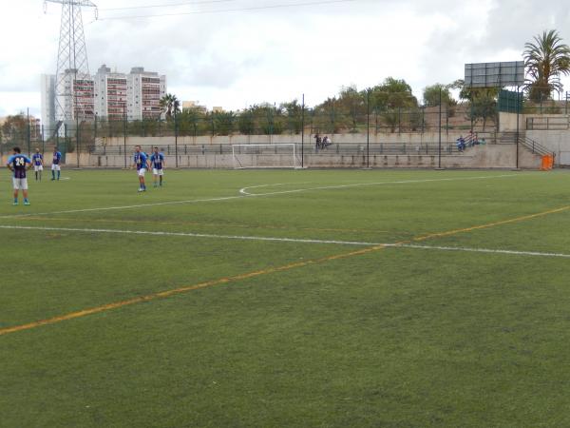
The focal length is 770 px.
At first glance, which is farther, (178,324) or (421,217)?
(421,217)

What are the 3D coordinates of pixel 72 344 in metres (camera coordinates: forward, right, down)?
(6.27, -1.73, 1.06)

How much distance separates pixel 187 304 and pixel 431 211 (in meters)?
11.3

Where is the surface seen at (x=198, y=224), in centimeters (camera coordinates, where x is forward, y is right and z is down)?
(1548, -175, 22)

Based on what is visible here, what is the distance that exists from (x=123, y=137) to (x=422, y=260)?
72.3 m

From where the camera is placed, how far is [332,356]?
5.86m

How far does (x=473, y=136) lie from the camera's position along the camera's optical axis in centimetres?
6156

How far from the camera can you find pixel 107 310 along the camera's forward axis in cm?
755

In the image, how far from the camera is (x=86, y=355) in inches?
235

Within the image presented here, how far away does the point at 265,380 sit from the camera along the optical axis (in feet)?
17.3

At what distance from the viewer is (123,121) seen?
7431cm

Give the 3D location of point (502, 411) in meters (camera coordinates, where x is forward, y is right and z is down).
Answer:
(4.66, 1.31, 1.19)

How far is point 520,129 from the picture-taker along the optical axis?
204 ft

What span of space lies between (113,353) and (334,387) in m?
1.90

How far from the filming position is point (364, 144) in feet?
219

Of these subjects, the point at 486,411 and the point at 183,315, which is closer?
the point at 486,411

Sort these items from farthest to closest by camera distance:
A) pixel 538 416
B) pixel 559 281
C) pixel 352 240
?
pixel 352 240, pixel 559 281, pixel 538 416

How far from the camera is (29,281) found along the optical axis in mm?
9203

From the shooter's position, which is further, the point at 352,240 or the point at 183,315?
the point at 352,240

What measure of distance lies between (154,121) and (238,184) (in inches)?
1913

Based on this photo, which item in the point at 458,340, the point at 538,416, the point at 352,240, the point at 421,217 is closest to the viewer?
the point at 538,416

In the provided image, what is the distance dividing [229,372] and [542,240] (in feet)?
27.3

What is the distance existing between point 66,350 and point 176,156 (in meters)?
60.7
